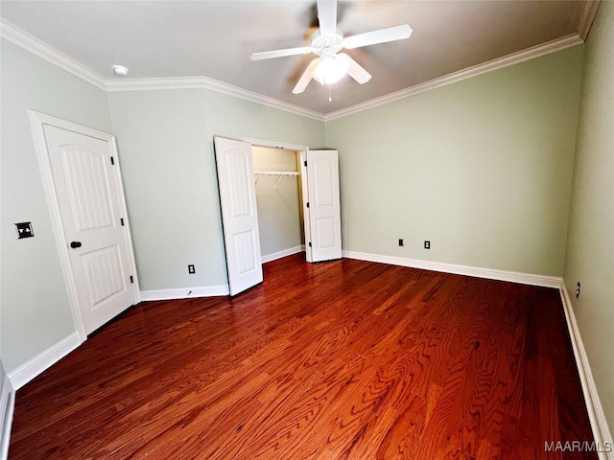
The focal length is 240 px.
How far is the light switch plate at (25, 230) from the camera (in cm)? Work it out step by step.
Opposite edges: (22, 222), (26, 238)
Actual size ≈ 13.0 cm
Size in the image = sqrt((26 - 22)^2 + (238 - 222)^2) = 16 px
Distance = focal length * actual size / size in the image = 240 * 13.0 / 16 = 195.0 cm
